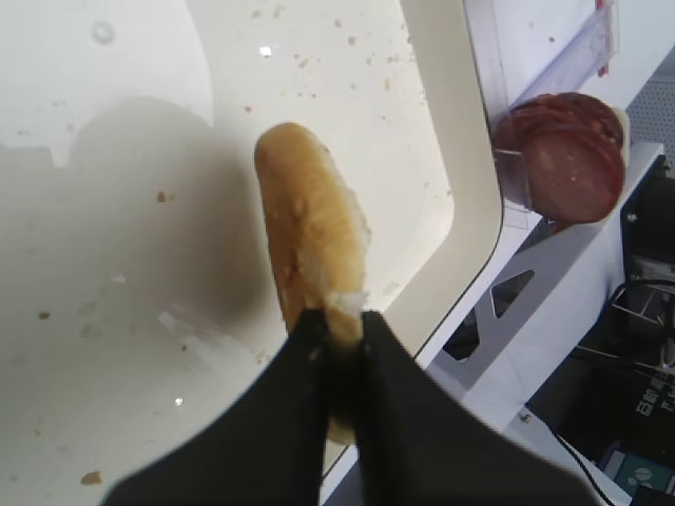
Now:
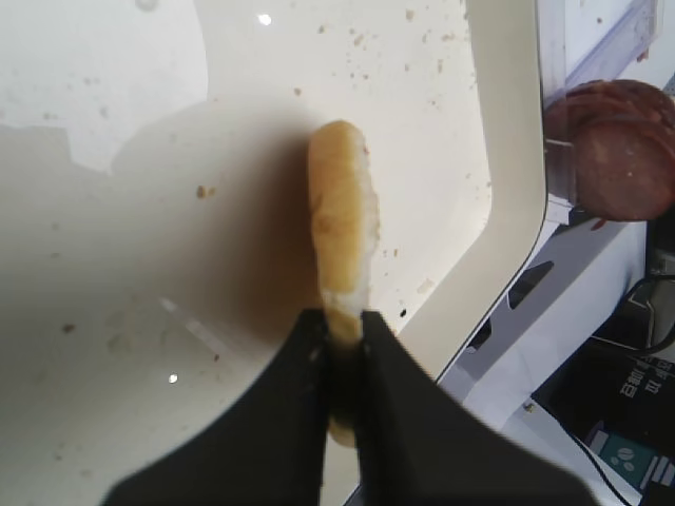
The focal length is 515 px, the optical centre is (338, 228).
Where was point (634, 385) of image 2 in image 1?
[650, 403]
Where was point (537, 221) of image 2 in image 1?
[496, 226]
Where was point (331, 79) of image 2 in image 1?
[280, 98]
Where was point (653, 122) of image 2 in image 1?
[590, 130]
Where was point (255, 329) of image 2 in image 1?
[219, 324]
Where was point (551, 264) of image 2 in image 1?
[531, 272]
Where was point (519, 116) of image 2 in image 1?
[467, 128]
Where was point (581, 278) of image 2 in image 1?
[560, 285]
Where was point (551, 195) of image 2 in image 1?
[507, 201]
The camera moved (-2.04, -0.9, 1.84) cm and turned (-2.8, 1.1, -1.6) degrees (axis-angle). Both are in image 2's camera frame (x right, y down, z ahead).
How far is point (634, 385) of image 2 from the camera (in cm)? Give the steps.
Match in image 1: (650, 403)
Lens distortion: small
Corrected for the turn = (650, 403) rotated by (2.8, -1.1, 1.6) degrees = (627, 382)
Parallax in x = 627 - 634 = -7 px, too small to triangulate
Depth by eye ≈ 272.8 cm
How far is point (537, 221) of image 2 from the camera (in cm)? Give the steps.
Match in image 1: (496, 226)
Lens distortion: small
Corrected for the turn = (496, 226) rotated by (2.8, -1.1, 1.6) degrees = (486, 205)
Parallax in x = 486 - 537 = -51 px
Pixels from centre = 486 - 338 = 148 px
Depth = (focal length * move right - pixels from centre * move ahead) / parallax = (515 * (-2.04) - 148 * 1.84) / (-51) = (-1050.6 - 272.32) / (-51) = -1322.92 / (-51) = 25.9 cm
